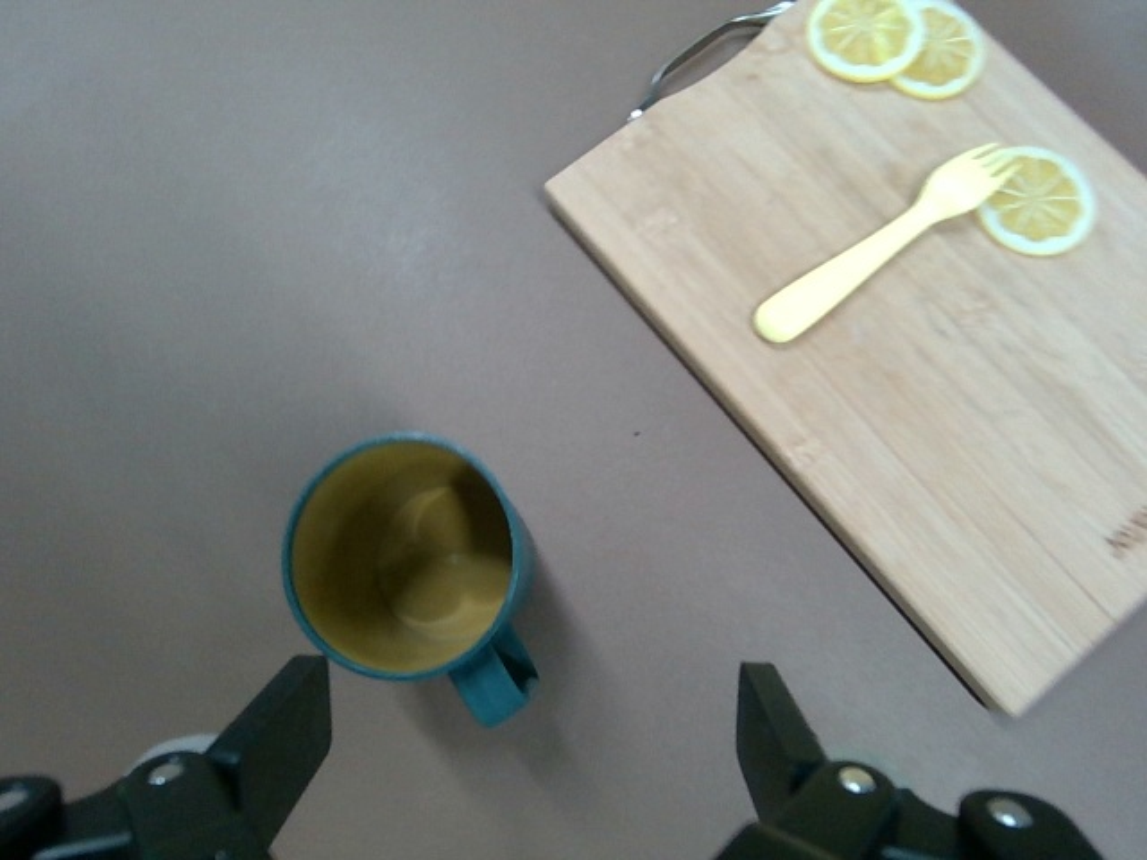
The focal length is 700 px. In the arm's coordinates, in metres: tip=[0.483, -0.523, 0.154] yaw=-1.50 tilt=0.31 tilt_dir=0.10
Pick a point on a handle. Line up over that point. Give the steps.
Handle: pixel (495, 681)
Where the gripper would land: (561, 649)
Gap right in the image ~ -0.020 m
Gap up in the image ~ -0.005 m
Image right, in the arm's axes = (cos(yaw), sin(yaw)) = (cos(-1.50), sin(-1.50)) = (0.071, -0.997)
Image up, in the arm's axes = (-sin(yaw), cos(yaw)) = (0.997, 0.071)
Move = gap right * image right + gap up * image up = -0.020 * (0.071, -0.997) + (-0.005) * (0.997, 0.071) = (-0.006, 0.020) m
Goal = tip + move = (0.483, -0.523) + (-0.006, 0.020) = (0.477, -0.503) m
Distance to move = sqrt((-0.006)**2 + 0.020**2) = 0.021 m
Lined up before moving (within 0.02 m)? 0.021 >= 0.02, so no
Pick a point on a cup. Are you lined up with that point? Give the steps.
Cup: pixel (407, 550)
Where the gripper would land: (561, 649)
Gap right in the image ~ -0.073 m
Gap up in the image ~ 0.045 m
Image right, in the arm's axes = (cos(yaw), sin(yaw)) = (cos(-1.50), sin(-1.50)) = (0.071, -0.997)
Image up, in the arm's axes = (-sin(yaw), cos(yaw)) = (0.997, 0.071)
Move = gap right * image right + gap up * image up = -0.073 * (0.071, -0.997) + 0.045 * (0.997, 0.071) = (0.040, 0.076) m
Goal = tip + move = (0.483, -0.523) + (0.040, 0.076) = (0.523, -0.447) m
Distance to move = sqrt(0.040**2 + 0.076**2) = 0.086 m
Lined up (within 0.02 m)? 0.086 >= 0.02, so no
